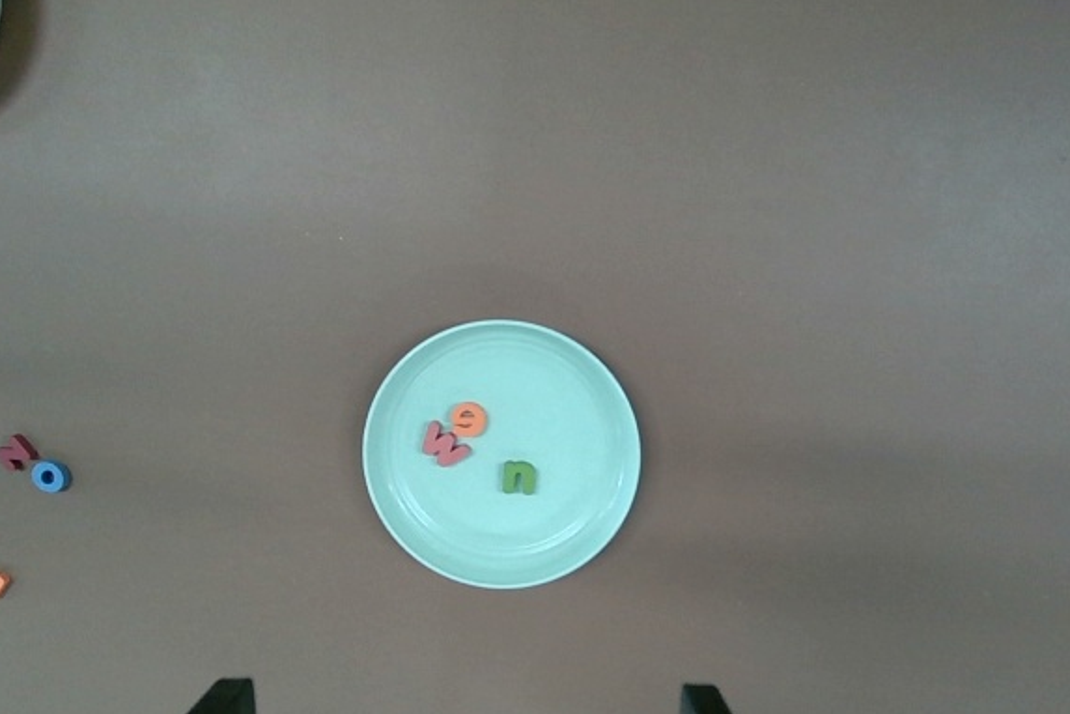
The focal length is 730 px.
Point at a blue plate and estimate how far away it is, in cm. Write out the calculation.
Position in the image: (561, 415)
Opposite edges: (363, 454), (639, 454)
Apparent size = 639 - 363 = 276 px
Real size ≈ 19.9 cm
Distance from the camera = focal length × real size / apparent size = 730 × 19.9 / 276 = 52.6 cm
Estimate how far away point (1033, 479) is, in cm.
52.3
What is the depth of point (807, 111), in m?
0.474
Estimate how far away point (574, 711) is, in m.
0.590
